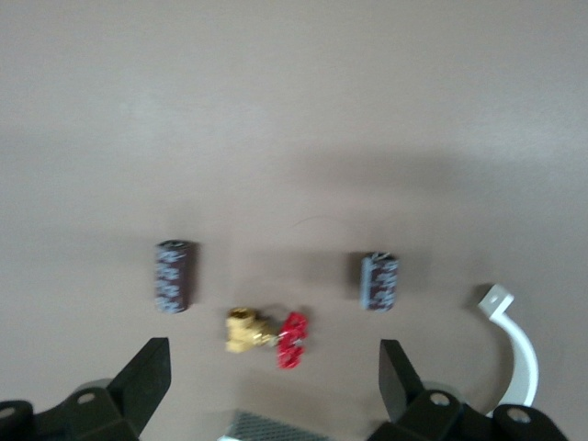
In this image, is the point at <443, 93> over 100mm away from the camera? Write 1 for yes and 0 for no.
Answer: 1
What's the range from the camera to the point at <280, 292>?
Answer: Somewhere near 342mm.
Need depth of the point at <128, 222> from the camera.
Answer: I'd estimate 334mm.
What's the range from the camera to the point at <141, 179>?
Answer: 325mm, roughly.
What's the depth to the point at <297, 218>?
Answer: Maybe 326mm.
